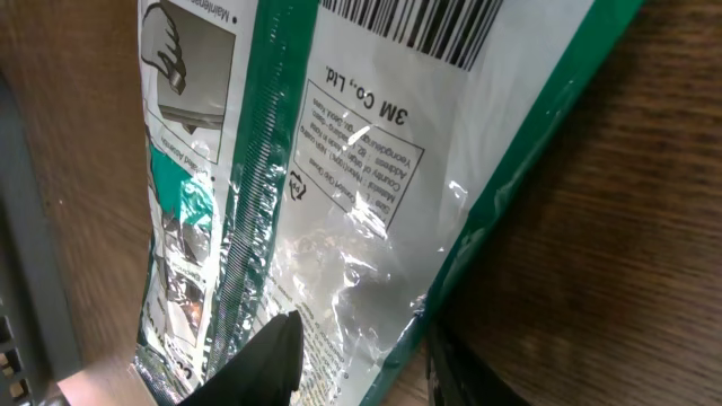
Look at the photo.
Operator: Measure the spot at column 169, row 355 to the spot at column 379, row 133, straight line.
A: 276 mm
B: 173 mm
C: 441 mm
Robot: B
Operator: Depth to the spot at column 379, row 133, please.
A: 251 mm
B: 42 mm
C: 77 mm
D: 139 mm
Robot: C
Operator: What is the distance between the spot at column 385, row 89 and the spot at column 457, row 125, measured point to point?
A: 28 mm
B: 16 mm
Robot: B
